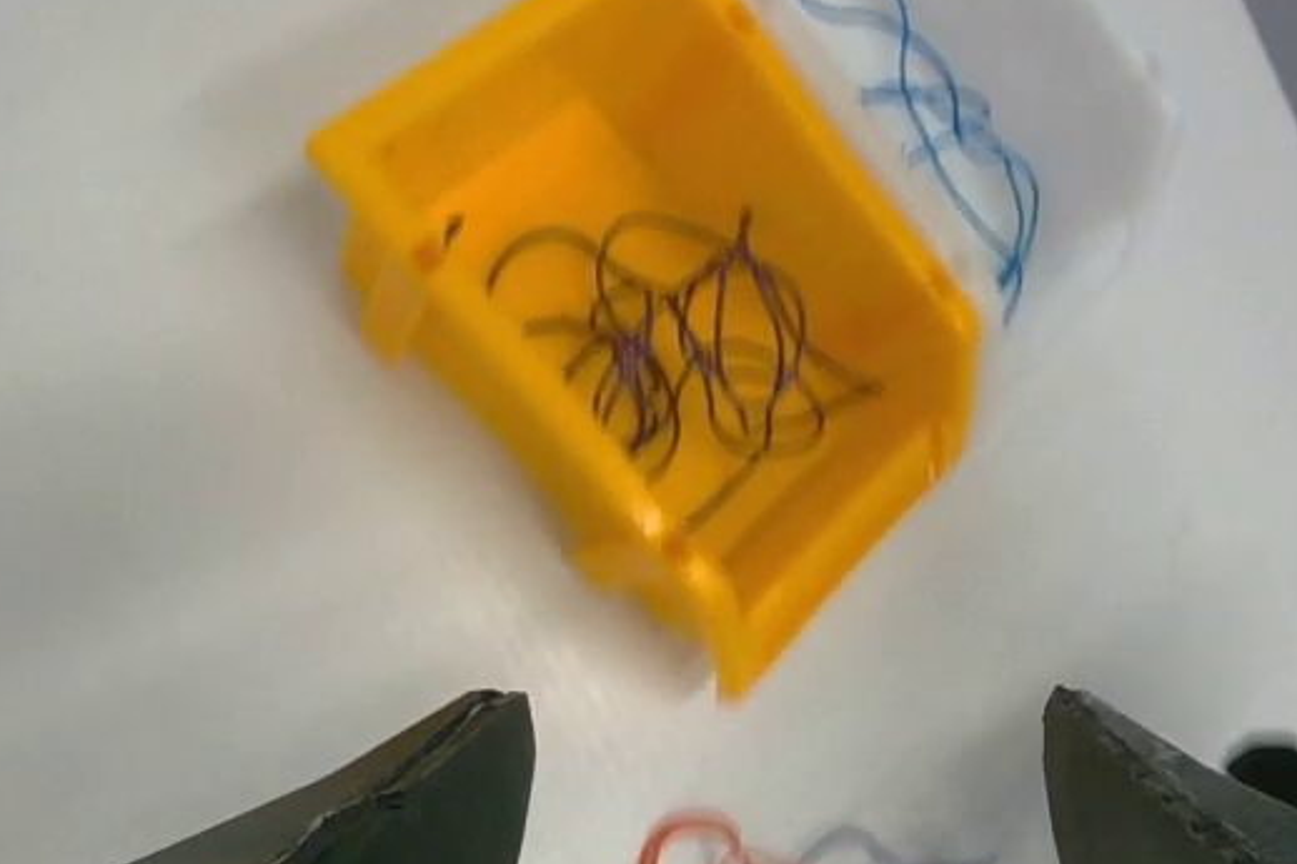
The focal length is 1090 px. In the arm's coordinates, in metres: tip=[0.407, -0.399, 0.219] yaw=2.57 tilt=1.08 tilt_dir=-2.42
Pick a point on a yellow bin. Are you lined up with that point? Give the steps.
Yellow bin: pixel (614, 126)
Where the gripper would land if it went straight down: (496, 719)
Error right in the image ~ 0.025 m
Error up in the image ~ 0.184 m
Image right, in the arm's axes = (cos(yaw), sin(yaw)) = (cos(2.57), sin(2.57)) = (-0.841, 0.541)
Image up, in the arm's axes = (-sin(yaw), cos(yaw)) = (-0.541, -0.841)
Move = error right * image right + error up * image up = 0.025 * (-0.841, 0.541) + 0.184 * (-0.541, -0.841) = (-0.121, -0.141) m
Goal = tip + move = (0.407, -0.399) + (-0.121, -0.141) = (0.286, -0.540) m
Distance to move = sqrt((-0.121)**2 + (-0.141)**2) = 0.186 m
Lined up (within 0.02 m)? 0.186 >= 0.02, so no
